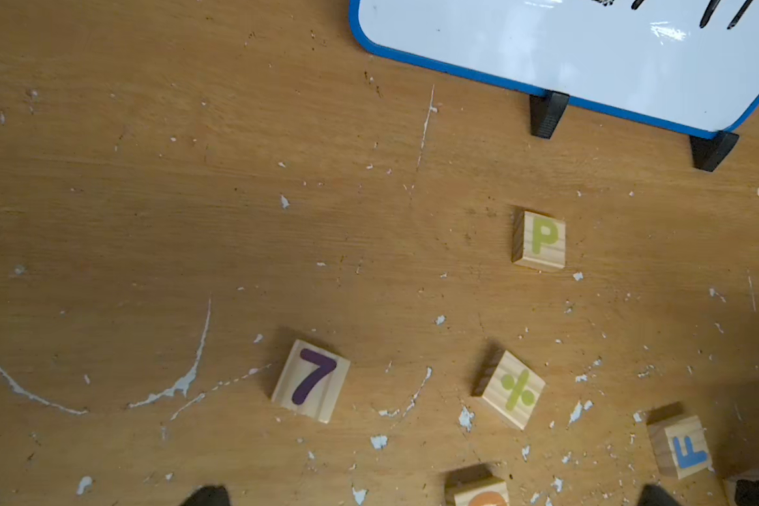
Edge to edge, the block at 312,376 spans 3.0 cm.
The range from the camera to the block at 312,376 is 21.2 cm.
